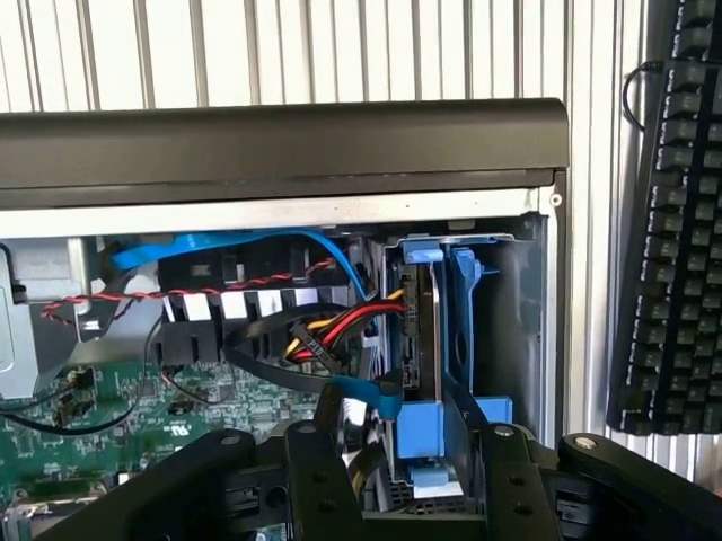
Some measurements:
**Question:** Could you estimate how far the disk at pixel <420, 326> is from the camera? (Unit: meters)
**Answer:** Maybe 0.202 m.

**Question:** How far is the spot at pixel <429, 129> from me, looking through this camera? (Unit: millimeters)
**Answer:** Its depth is about 176 mm.

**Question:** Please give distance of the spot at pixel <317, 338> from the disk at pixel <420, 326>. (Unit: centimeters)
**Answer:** Best guess: 5.8 cm.

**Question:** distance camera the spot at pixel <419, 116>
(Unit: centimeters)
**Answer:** Looks like 17.6 cm.

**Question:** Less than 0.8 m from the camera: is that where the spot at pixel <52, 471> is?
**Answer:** yes

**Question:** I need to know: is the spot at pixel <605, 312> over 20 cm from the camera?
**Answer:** yes

